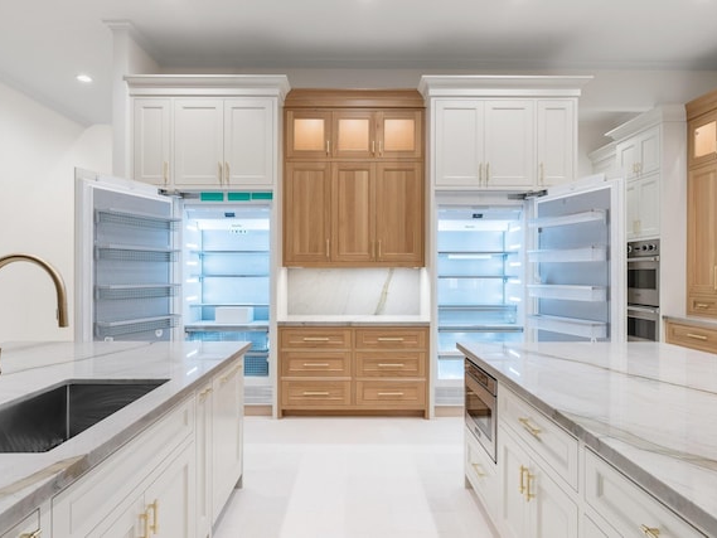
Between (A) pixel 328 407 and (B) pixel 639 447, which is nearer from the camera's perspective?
(B) pixel 639 447

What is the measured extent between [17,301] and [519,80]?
5.84 m

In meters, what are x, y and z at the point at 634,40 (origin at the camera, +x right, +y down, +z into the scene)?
(2.40, -1.99, 3.99)

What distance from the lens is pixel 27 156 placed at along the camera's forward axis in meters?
5.32

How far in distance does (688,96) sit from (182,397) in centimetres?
521

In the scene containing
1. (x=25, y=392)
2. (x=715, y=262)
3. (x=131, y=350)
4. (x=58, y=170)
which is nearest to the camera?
(x=25, y=392)

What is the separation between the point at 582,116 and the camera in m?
4.71

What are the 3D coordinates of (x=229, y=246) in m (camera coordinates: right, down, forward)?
(-1.23, -0.22, 4.36)

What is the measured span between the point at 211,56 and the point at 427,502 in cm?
414

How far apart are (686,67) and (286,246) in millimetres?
4191

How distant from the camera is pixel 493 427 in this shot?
6.81 feet

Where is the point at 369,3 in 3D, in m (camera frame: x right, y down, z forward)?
(0.09, -2.01, 3.46)

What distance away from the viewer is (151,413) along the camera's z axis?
4.33ft

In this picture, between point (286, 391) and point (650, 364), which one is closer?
point (650, 364)

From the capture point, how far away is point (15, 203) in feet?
17.0

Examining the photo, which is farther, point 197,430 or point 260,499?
point 260,499

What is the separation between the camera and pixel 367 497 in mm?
2577

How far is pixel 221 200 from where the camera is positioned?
13.0 feet

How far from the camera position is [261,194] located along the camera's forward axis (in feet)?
12.9

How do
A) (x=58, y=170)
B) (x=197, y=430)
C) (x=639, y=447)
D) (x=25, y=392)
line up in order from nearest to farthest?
(x=639, y=447) → (x=25, y=392) → (x=197, y=430) → (x=58, y=170)

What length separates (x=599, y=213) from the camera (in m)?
3.28

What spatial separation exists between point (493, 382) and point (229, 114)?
10.2ft

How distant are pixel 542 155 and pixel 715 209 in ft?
4.87
